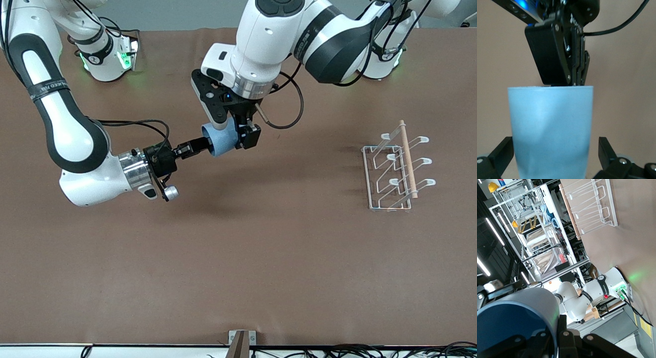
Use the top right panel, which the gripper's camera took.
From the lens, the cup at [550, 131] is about 11.8 centimeters away.
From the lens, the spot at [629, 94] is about 53.3 centimeters away.
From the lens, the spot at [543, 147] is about 12.0 centimeters away.
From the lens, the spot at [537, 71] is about 52.8 centimeters away.
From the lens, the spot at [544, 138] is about 11.8 centimeters away.
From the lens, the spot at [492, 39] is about 53.3 centimeters away.
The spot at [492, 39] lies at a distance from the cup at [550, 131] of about 53.8 centimeters.
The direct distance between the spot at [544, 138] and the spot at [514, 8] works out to 14.6 centimeters.
